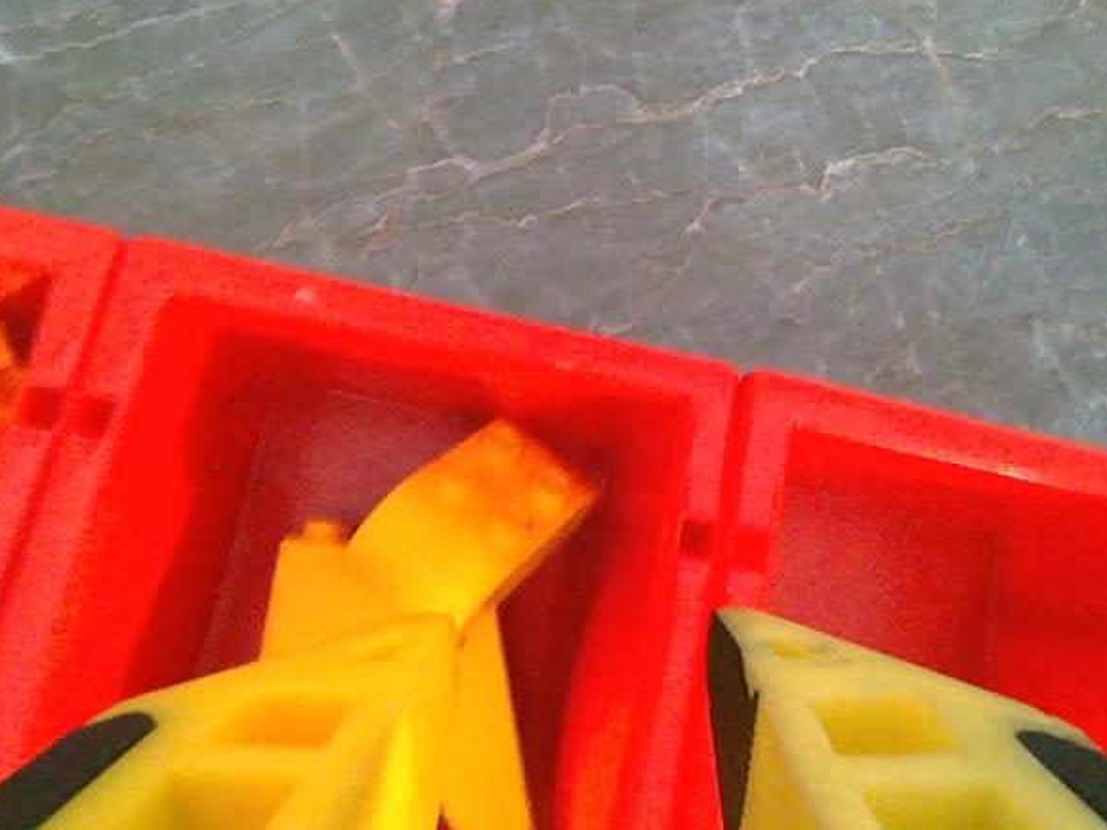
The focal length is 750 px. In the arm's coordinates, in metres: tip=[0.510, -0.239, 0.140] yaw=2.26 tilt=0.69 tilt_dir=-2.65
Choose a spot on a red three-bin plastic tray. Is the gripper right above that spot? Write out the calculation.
Red three-bin plastic tray: at (712, 468)
Spot straight below the gripper: (516, 600)
Offset right in the picture ≈ 0.034 m
Offset up in the picture ≈ 0.027 m
Picture right, in the arm's axes = (cos(yaw), sin(yaw)) = (cos(2.26), sin(2.26)) = (-0.636, 0.772)
Picture up, in the arm's axes = (-sin(yaw), cos(yaw)) = (-0.772, -0.636)
Move = offset right × picture right + offset up × picture up = 0.034 × (-0.636, 0.772) + 0.027 × (-0.772, -0.636) = (-0.042, 0.009) m
Goal = tip + move = (0.510, -0.239) + (-0.042, 0.009) = (0.468, -0.230) m
Distance to move = √((-0.042)² + 0.009²) = 0.043 m
Lined up (within 0.02 m)? 0.043 ≥ 0.02, so no
